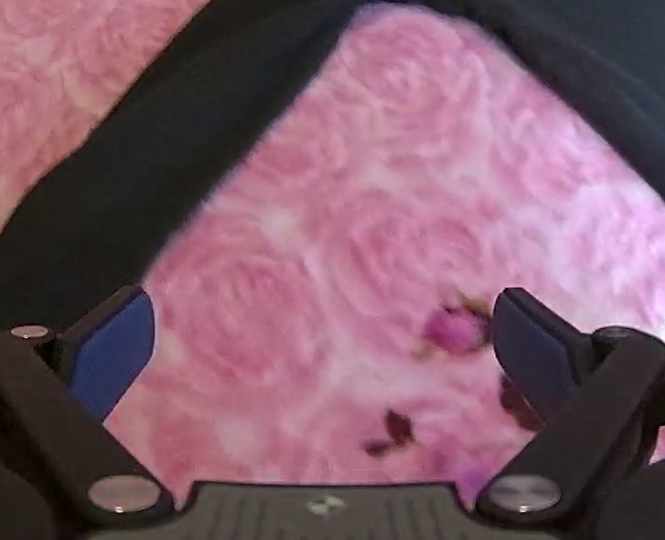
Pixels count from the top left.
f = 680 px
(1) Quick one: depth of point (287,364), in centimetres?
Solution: 40.1 centimetres.
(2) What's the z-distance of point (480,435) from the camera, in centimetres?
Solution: 37.4 centimetres.
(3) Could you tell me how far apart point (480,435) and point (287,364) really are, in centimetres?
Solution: 11.9 centimetres.
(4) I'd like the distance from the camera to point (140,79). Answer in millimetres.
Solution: 480 millimetres.
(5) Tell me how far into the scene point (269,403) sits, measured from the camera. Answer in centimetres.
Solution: 39.4 centimetres.
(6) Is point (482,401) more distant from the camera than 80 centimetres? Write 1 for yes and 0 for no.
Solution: 0
